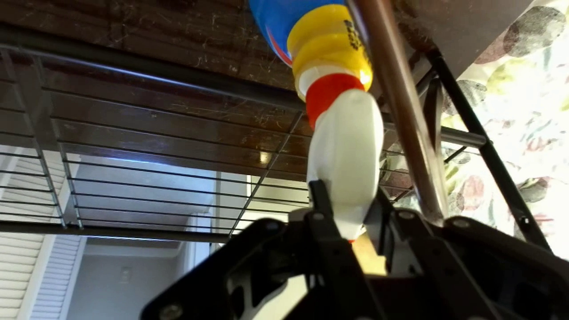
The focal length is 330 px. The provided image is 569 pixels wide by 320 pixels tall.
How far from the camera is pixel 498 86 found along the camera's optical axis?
42.60 inches

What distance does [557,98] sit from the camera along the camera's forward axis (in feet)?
3.835

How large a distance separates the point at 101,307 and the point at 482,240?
113.41 inches

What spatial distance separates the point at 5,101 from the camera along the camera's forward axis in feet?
0.800

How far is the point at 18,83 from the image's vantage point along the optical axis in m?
0.228

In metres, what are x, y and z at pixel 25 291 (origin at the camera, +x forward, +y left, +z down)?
(1.374, 1.101, 0.543)

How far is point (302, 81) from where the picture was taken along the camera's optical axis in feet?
0.656

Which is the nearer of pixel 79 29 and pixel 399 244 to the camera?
pixel 399 244

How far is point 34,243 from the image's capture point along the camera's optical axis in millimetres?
1456

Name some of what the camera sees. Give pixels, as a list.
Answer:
- hanger (400, 89)

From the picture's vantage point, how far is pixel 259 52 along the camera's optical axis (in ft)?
1.302

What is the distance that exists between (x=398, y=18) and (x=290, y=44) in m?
0.222

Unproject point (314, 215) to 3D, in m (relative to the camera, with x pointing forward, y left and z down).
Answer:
(0.127, -0.011, 0.021)

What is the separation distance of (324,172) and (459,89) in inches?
11.70

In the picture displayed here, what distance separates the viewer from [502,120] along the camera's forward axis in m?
1.238

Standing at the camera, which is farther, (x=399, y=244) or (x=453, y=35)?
(x=453, y=35)

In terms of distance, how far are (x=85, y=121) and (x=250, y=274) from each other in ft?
0.781

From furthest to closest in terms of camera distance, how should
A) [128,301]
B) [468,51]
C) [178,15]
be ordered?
[128,301], [468,51], [178,15]
